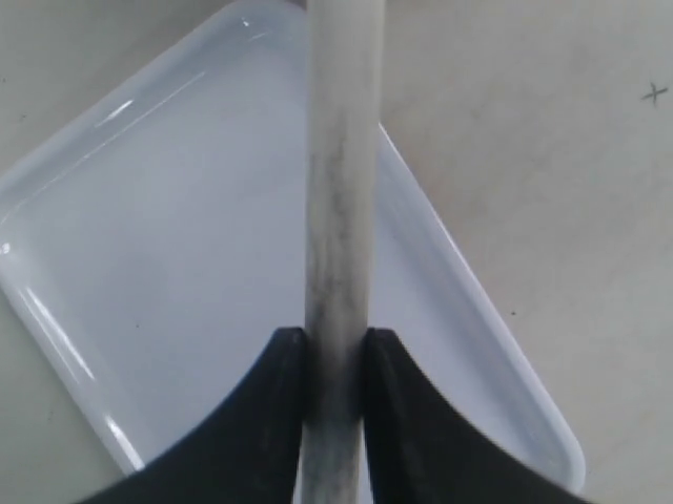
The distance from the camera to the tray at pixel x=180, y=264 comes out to 24.6 cm.
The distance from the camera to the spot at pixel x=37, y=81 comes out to 24.4 cm.
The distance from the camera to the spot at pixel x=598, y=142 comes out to 21.1 cm.
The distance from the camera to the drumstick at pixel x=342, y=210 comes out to 10.4 cm.
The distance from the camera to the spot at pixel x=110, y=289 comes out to 25.4 cm.
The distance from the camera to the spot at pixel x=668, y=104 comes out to 20.5 cm.
